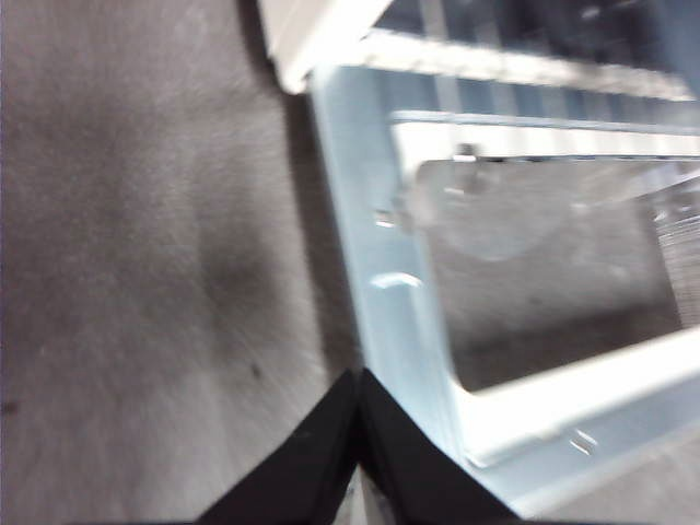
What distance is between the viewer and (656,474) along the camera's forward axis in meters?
0.271

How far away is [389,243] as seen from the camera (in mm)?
173

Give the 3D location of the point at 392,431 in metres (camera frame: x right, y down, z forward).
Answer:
(0.006, 0.030, 0.087)

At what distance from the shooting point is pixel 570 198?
0.937ft

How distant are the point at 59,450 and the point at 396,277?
11.7 centimetres

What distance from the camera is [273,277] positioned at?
0.636ft

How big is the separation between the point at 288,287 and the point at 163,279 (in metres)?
0.046

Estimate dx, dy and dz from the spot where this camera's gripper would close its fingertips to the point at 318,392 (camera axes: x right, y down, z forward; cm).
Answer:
(-1.6, 2.0, 6.9)

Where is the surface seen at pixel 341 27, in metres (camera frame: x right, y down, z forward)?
(-0.005, -0.073, 0.154)

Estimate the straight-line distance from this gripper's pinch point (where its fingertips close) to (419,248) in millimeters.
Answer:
69

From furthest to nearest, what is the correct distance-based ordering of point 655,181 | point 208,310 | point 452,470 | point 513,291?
1. point 655,181
2. point 513,291
3. point 208,310
4. point 452,470

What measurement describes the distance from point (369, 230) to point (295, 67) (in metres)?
0.062

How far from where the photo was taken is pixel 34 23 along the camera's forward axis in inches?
6.87

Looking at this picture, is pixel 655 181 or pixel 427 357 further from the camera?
pixel 655 181

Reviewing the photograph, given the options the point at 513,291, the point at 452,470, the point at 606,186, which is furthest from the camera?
the point at 606,186

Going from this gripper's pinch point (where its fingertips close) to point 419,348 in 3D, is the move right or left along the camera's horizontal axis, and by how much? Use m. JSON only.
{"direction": "right", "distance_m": 0.020}

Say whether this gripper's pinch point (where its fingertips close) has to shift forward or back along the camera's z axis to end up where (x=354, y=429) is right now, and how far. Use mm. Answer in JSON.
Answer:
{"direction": "back", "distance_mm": 18}

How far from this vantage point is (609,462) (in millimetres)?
199

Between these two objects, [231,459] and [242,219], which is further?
[242,219]

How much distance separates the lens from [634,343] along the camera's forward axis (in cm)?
28.5

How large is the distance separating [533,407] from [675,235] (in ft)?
0.683

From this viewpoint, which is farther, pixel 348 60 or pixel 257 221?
pixel 257 221

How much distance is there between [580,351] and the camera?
26.3 centimetres

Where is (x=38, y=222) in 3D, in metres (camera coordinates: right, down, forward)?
(-0.103, -0.013, 0.162)

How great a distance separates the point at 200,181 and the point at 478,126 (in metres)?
0.117

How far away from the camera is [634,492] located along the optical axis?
0.853 ft

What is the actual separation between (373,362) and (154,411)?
0.074 meters
